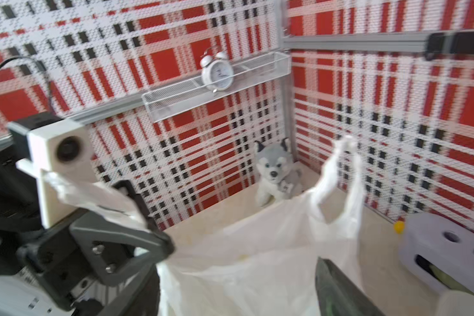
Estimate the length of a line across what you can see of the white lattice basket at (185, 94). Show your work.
Real size ≈ 45.1 cm
Edges: (146, 108), (290, 60)
Size in pixels = sqrt((290 - 146)^2 + (108 - 60)^2) = 152 px
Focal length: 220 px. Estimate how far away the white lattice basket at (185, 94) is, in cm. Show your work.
Distance = focal length * real size / size in pixels = 220 * 45.1 / 152 = 65.3 cm
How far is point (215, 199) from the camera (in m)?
0.89
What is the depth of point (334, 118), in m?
0.70
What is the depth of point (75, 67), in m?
0.53
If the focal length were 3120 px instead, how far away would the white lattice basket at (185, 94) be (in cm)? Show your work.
Distance = focal length * real size / size in pixels = 3120 * 45.1 / 152 = 925.7 cm
